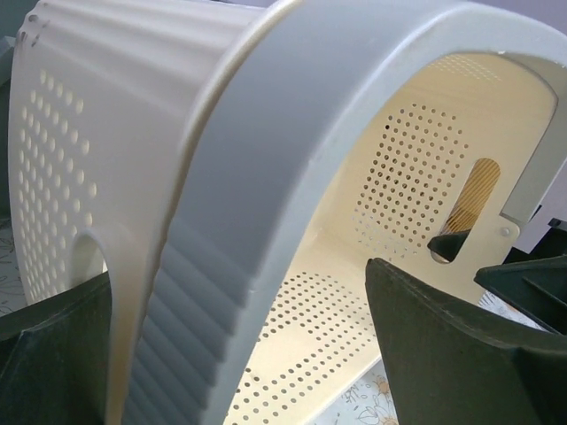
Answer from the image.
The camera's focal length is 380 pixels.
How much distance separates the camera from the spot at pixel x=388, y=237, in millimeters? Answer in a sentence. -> Seen from the camera, the spot at pixel x=388, y=237 lies at a depth of 420 mm.
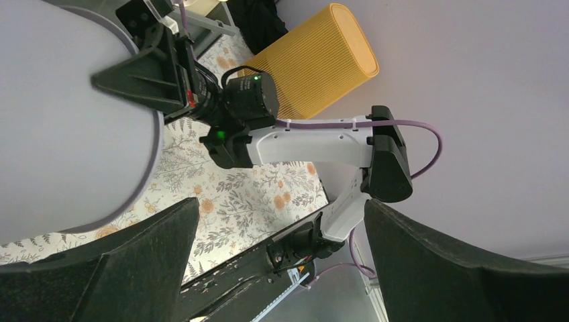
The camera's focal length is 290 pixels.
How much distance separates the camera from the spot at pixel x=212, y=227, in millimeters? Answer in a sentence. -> Seen from the camera, the spot at pixel x=212, y=227 lies at a depth of 575 mm.
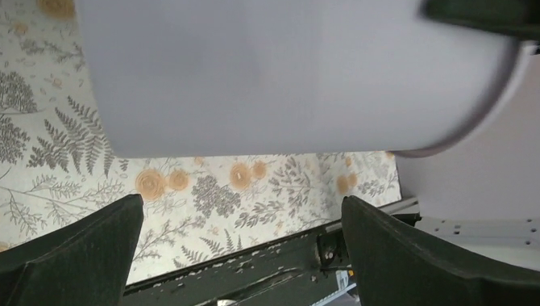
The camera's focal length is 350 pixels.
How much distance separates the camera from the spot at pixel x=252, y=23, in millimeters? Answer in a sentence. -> Seen from the camera, the spot at pixel x=252, y=23 lies at a depth of 191 mm.
